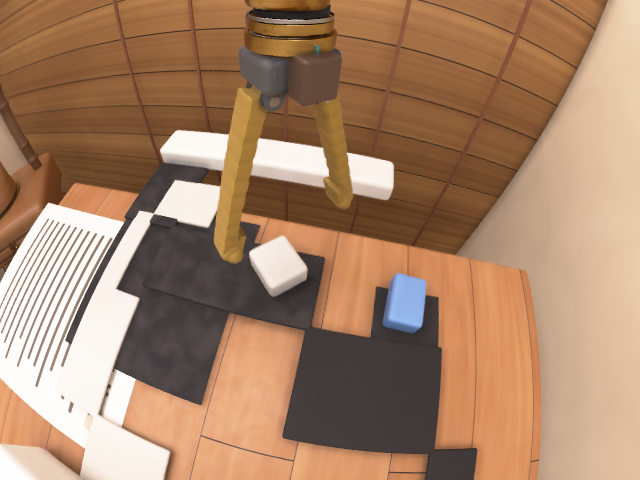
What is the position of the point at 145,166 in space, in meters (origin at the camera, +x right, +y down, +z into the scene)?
(-0.808, -0.340, 1.158)

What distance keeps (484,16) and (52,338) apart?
1174 millimetres

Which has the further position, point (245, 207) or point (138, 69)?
point (245, 207)

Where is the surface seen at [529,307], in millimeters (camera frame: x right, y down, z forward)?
(441, 142, 494)

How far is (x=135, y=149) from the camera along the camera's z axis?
1075 mm

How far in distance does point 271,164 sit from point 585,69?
87.9cm

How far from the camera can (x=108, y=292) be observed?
429 millimetres

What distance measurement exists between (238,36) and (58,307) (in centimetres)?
79.9

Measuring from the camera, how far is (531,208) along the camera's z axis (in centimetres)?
73.3

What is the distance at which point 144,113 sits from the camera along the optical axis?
844 millimetres

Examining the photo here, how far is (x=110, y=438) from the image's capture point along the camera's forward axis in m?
0.291

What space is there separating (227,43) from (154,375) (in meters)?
0.830

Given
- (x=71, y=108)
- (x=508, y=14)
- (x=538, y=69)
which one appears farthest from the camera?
(x=71, y=108)

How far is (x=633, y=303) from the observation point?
1.023 feet

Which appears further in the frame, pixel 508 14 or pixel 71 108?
pixel 71 108

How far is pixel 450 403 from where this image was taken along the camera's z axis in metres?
0.388

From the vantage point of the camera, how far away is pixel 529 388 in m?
0.396

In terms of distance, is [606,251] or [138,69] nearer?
[606,251]

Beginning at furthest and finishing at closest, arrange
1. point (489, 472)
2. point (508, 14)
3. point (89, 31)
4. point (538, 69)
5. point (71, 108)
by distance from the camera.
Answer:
point (71, 108)
point (89, 31)
point (538, 69)
point (508, 14)
point (489, 472)

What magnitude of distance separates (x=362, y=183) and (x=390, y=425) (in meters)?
0.449

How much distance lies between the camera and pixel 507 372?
1.366ft

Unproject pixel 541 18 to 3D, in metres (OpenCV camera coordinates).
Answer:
(0.554, -0.554, 0.426)

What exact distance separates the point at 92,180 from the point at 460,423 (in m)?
1.923
